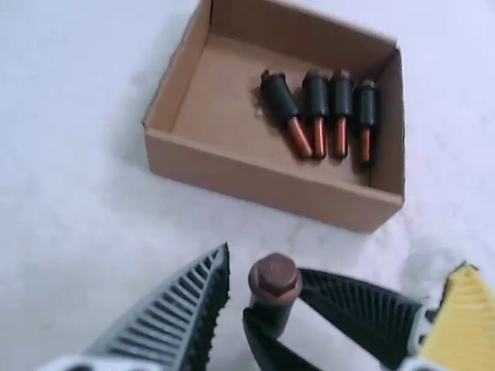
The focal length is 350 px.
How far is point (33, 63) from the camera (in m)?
0.26
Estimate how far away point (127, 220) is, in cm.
21.2
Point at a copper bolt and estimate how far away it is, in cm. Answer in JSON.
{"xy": [305, 150], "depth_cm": 24.7}
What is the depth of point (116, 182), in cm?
22.3
